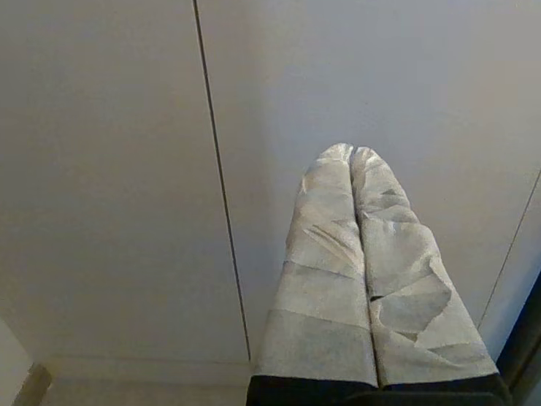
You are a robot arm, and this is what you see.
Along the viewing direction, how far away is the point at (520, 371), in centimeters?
98.0
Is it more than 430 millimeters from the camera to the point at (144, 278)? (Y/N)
Y.
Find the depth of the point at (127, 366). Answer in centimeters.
132.0
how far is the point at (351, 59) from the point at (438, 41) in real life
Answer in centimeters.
11.9
